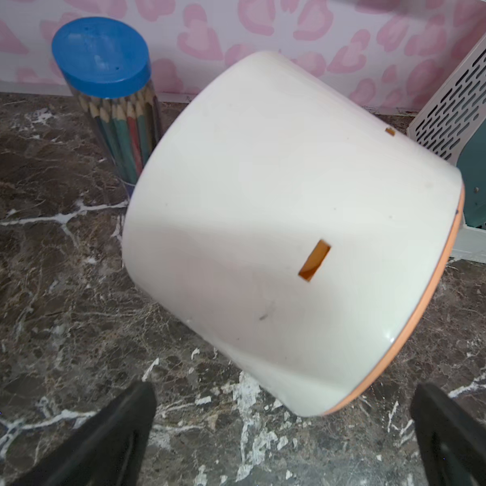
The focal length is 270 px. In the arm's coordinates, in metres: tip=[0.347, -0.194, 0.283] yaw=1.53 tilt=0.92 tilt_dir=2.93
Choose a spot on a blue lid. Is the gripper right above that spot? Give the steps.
Blue lid: pixel (104, 63)
Spot straight below the gripper: (233, 382)
Error right in the image ≈ -0.128 m
Error up in the image ≈ 0.213 m
Image right, in the arm's axes = (cos(yaw), sin(yaw)) = (cos(1.53), sin(1.53)) = (0.041, 0.999)
Image up, in the arm's axes = (-sin(yaw), cos(yaw)) = (-0.999, 0.041)
Move = error right × image right + error up × image up = -0.128 × (0.041, 0.999) + 0.213 × (-0.999, 0.041) = (-0.218, -0.119) m
Target = tip + move = (0.347, -0.194) + (-0.218, -0.119) = (0.129, -0.313) m
Length of the move = √((-0.218)² + (-0.119)²) = 0.248 m
Lined up (within 0.02 m)? 0.248 ≥ 0.02, so no
